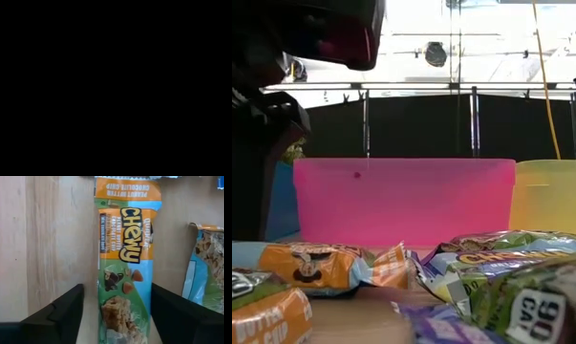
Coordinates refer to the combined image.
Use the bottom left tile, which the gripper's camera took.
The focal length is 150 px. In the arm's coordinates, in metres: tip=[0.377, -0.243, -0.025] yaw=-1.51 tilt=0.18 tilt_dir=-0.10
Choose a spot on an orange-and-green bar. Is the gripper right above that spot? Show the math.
Orange-and-green bar: at (127, 269)
Going straight down, the gripper lands at: (114, 287)
Gap right in the picture ~ 0.003 m
Gap up in the picture ~ 0.021 m
Picture right, in the arm's axes = (cos(yaw), sin(yaw)) = (cos(-1.51), sin(-1.51)) = (0.061, -0.998)
Picture up, in the arm's axes = (-sin(yaw), cos(yaw)) = (0.998, 0.061)
Move = gap right * picture right + gap up * picture up = 0.003 * (0.061, -0.998) + 0.021 * (0.998, 0.061) = (0.021, -0.002) m
New position = tip + move = (0.377, -0.243) + (0.021, -0.002) = (0.398, -0.245) m
Length of the move = sqrt(0.021**2 + (-0.002)**2) = 0.021 m
Lined up (within 0.02 m)? 0.021 >= 0.02, so no
